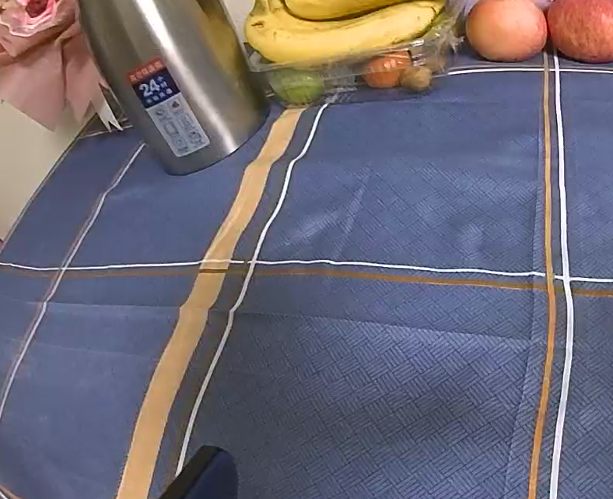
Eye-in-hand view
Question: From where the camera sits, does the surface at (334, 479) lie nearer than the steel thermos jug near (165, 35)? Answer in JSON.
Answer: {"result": true}

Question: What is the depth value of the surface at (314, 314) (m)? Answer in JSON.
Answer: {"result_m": 0.277}

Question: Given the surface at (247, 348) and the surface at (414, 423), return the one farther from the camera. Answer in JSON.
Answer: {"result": "surface at (247, 348)"}

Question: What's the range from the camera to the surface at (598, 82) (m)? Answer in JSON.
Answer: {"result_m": 0.320}

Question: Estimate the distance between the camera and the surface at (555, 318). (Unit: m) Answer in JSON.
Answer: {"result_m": 0.217}

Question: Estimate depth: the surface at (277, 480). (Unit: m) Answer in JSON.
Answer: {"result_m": 0.221}

